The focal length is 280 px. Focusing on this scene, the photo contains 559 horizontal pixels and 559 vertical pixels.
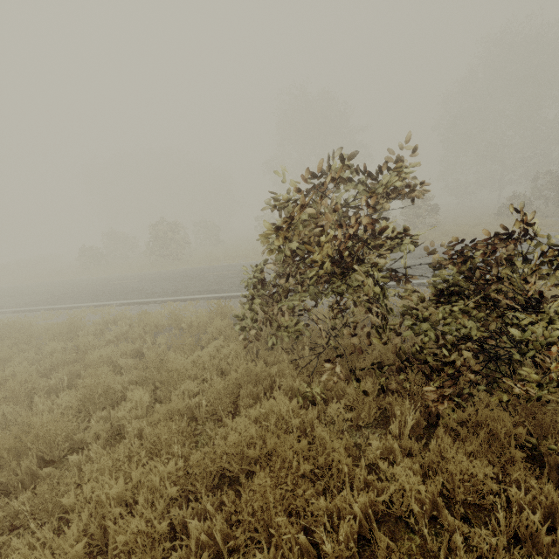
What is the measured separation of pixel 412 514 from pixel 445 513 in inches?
13.7

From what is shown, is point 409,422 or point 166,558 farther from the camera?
point 409,422

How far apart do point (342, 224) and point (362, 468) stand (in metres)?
2.82

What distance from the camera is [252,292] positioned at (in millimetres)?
4941

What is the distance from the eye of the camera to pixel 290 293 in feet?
31.6

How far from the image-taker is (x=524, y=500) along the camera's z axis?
250 centimetres

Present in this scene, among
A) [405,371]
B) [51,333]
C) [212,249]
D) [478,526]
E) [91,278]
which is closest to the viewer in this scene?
[478,526]

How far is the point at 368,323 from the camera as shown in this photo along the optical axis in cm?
663

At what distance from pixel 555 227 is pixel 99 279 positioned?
91.4 feet

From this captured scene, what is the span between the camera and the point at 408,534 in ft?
8.34

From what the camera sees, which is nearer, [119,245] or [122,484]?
[122,484]

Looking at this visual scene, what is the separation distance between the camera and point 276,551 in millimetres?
2336

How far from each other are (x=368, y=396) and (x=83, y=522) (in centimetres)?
315

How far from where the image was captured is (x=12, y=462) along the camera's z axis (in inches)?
133

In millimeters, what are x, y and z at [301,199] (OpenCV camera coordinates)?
(304, -1091, 3816)

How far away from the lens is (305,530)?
2.55m

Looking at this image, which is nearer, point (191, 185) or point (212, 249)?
point (212, 249)

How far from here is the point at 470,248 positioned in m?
3.42

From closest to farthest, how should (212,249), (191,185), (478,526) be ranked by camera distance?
(478,526) < (212,249) < (191,185)

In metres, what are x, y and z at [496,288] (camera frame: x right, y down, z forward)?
(2.55, 0.11, 3.28)

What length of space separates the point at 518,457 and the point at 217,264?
17651 mm
